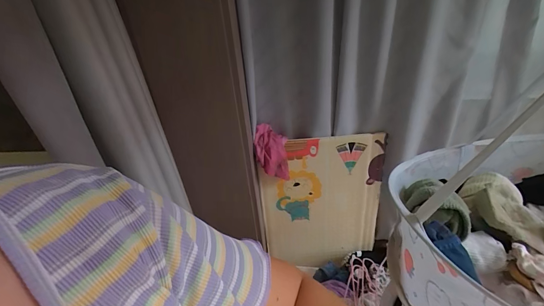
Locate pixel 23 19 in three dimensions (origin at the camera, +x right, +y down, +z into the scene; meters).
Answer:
(-0.434, -0.233, 0.520)

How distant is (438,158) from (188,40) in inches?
24.52

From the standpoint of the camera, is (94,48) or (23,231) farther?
(94,48)

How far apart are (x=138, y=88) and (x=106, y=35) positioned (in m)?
0.127

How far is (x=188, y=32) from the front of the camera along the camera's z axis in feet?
2.361

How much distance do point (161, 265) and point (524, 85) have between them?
105.2 cm

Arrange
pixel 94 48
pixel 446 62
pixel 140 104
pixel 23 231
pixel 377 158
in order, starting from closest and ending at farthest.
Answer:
pixel 23 231, pixel 94 48, pixel 140 104, pixel 446 62, pixel 377 158

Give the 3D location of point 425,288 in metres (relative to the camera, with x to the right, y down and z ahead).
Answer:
(0.174, 0.153, 0.335)

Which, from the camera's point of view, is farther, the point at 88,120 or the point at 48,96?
the point at 88,120

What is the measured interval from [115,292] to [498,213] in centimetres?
46.0

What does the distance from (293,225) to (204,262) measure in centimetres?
90.3

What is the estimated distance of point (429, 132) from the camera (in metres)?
0.912

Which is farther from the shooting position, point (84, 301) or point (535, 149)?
point (535, 149)

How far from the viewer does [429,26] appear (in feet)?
2.471

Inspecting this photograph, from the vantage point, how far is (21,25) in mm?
521

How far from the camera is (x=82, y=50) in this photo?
590mm

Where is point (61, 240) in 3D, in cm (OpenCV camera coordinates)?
(-10.9, 4.5, 15.4)

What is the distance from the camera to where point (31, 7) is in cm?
52.3

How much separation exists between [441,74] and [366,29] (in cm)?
26.0

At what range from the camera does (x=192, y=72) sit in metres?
0.821

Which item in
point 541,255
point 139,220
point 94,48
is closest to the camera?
point 139,220

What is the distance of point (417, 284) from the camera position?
1.149 feet

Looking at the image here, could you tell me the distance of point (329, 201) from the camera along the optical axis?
1046 millimetres
